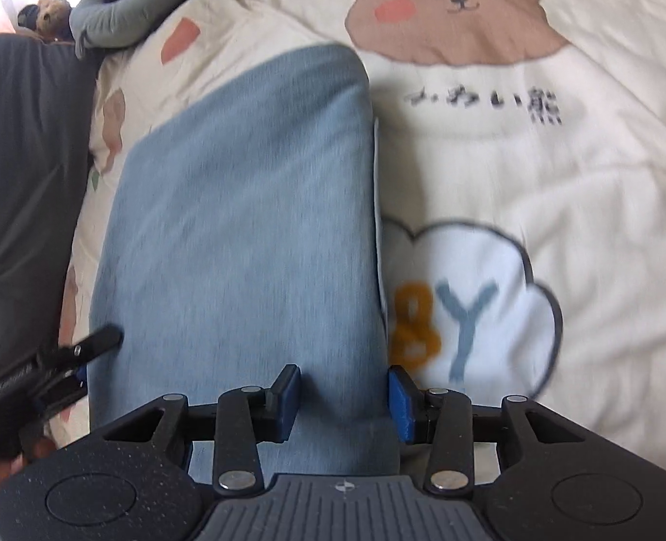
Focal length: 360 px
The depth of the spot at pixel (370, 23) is 272 millimetres.
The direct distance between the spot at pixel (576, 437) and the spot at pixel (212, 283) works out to 179 millimetres.
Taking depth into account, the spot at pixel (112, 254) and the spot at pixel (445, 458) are 271 millimetres apart.
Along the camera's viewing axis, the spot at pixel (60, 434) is 424 millimetres out.
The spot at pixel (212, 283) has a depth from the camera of 190 millimetres.
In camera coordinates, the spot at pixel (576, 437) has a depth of 60 millimetres.
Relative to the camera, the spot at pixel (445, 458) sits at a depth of 60 millimetres.
